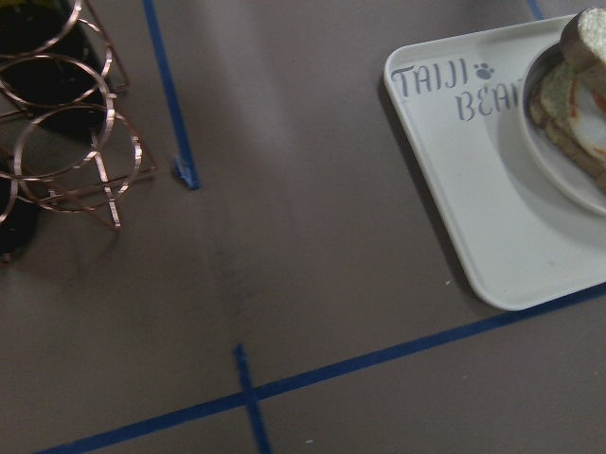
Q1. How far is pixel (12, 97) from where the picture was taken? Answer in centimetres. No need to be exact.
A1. Roughly 35 centimetres from the viewpoint.

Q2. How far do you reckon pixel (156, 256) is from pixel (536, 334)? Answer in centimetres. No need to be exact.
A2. Estimated: 32 centimetres.

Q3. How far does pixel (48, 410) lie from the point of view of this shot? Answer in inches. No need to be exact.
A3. Looks like 13 inches.

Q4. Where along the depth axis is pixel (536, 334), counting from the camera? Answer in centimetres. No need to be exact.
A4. 37 centimetres from the camera.

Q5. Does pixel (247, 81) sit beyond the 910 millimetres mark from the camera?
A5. No

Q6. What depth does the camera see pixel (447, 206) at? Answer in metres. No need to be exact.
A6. Approximately 0.40 metres.

